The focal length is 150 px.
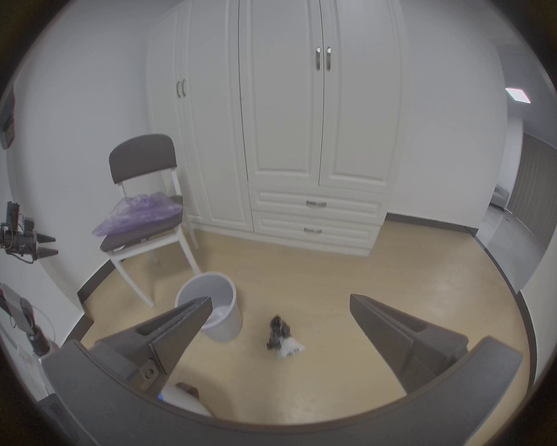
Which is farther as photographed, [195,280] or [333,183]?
[333,183]

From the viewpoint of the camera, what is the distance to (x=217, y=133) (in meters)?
0.730

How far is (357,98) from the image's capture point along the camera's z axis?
484mm

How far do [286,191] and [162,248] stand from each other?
1.074 m

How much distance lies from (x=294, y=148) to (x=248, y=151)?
0.804 ft

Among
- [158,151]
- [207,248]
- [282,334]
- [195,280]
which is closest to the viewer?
[282,334]

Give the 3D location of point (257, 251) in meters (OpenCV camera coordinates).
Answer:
(-0.144, 0.187, 1.008)

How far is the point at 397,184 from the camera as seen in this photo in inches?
43.01

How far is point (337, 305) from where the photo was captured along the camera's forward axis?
65.1 centimetres

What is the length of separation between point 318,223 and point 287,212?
189 millimetres

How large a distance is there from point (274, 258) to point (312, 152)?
65.3cm

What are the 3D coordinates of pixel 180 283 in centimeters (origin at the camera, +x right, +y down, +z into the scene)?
(-58.2, 35.7, 76.0)

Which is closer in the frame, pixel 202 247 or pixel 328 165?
pixel 328 165

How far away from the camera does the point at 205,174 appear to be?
0.892m

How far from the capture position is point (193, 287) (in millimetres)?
527

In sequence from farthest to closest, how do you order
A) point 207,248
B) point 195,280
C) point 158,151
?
1. point 207,248
2. point 158,151
3. point 195,280

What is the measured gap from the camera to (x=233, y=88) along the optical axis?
0.576 metres

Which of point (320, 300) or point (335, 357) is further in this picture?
point (320, 300)

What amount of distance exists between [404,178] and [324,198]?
0.927 m

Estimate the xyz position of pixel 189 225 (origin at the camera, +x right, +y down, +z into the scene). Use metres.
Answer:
(-0.608, 0.013, 0.926)

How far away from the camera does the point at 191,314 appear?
6.2 cm

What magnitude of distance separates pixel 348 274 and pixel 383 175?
0.573 meters

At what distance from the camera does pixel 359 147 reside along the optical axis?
59.9 cm
